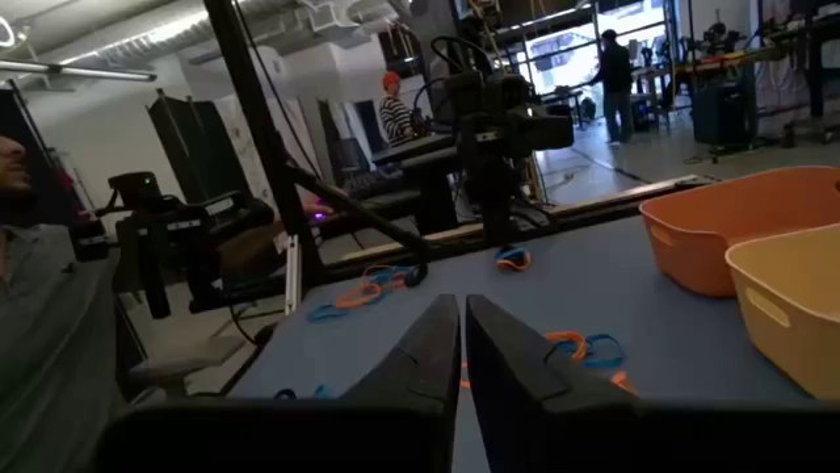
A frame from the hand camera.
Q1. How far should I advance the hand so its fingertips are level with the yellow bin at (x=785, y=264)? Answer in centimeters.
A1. 22.9 cm.

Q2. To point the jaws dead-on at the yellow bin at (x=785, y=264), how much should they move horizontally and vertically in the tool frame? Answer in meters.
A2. Right by 0.293 m; down by 0.090 m.

